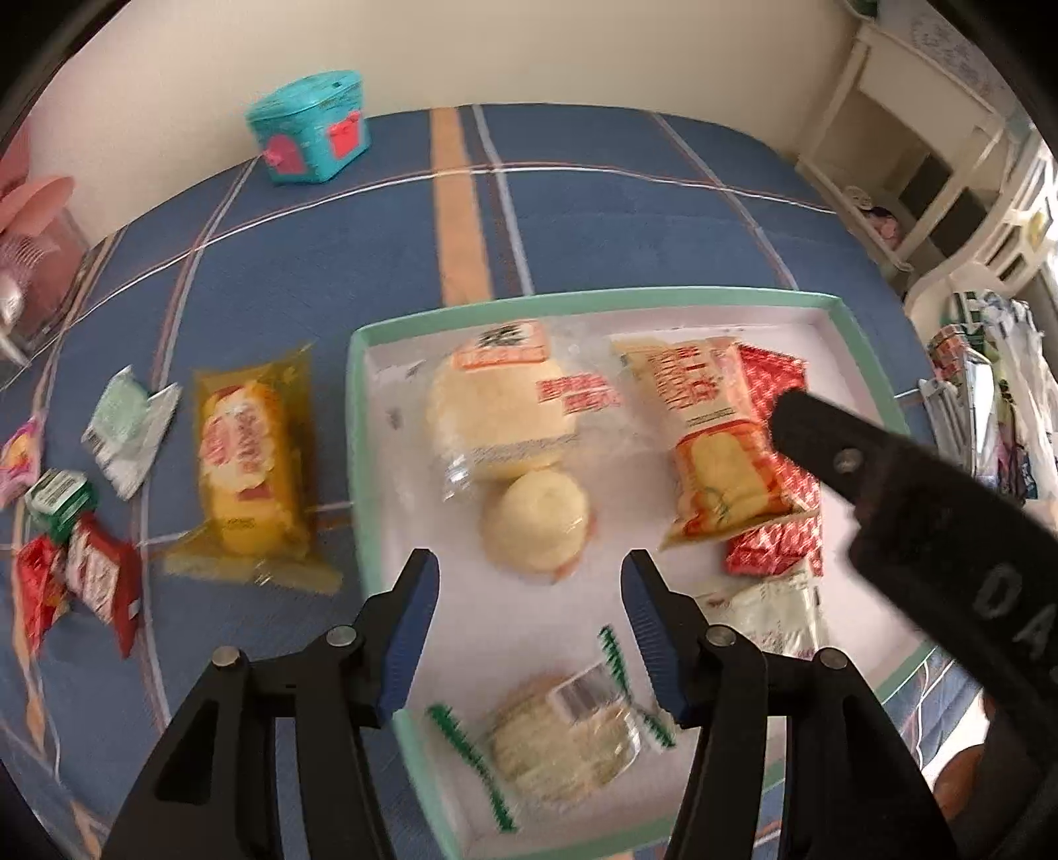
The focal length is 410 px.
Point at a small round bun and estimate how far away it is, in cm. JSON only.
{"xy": [536, 523], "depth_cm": 13.2}
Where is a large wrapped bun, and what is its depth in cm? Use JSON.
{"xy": [496, 404], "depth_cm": 12.5}
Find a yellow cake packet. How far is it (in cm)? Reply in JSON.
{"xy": [252, 464], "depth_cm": 12.4}
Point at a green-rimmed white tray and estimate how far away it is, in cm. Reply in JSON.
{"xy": [361, 424], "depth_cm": 14.9}
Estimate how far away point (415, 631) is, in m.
0.086
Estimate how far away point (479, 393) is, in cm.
12.6
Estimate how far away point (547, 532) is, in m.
0.132
